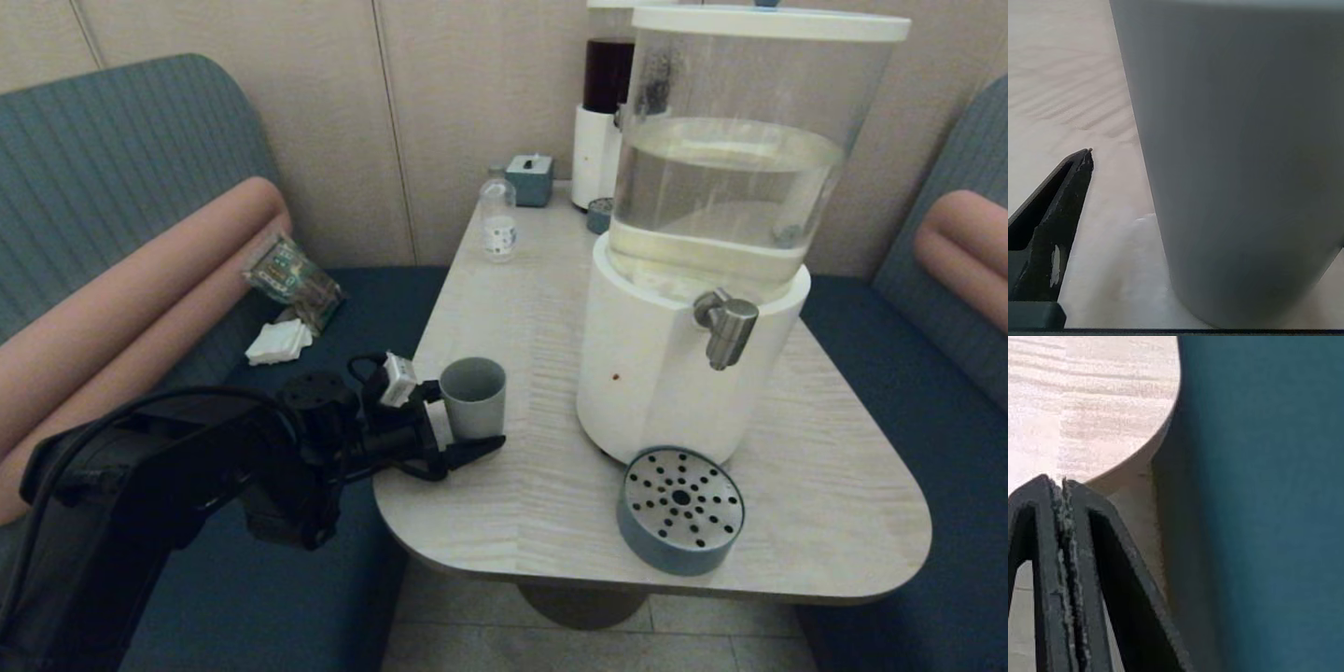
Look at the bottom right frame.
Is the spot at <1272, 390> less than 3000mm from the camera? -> yes
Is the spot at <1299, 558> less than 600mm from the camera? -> no
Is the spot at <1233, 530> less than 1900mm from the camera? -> yes
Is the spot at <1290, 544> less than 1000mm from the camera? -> yes
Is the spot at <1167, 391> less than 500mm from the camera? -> yes
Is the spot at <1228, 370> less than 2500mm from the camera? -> yes
